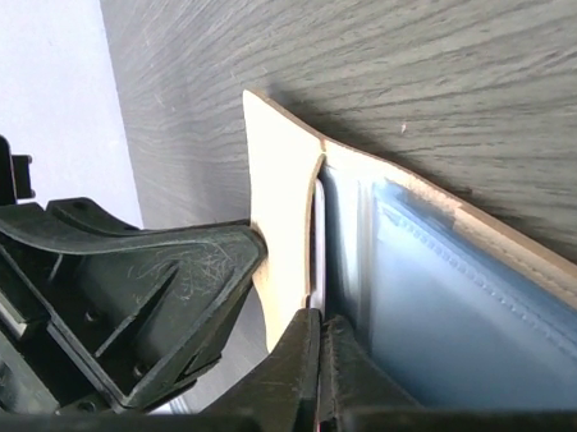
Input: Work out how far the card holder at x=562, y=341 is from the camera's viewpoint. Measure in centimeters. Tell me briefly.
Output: 7.7 cm or so.
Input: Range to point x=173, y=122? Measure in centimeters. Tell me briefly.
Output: 34.6 cm or so.
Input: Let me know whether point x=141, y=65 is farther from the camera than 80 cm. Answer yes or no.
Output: no
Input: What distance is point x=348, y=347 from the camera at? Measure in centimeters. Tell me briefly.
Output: Depth: 10.9 cm.
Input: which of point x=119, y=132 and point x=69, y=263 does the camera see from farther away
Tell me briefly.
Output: Point x=119, y=132.
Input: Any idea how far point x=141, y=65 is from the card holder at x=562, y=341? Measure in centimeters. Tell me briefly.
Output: Estimated: 38.9 cm.
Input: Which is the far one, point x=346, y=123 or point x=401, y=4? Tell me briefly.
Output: Farther: point x=346, y=123
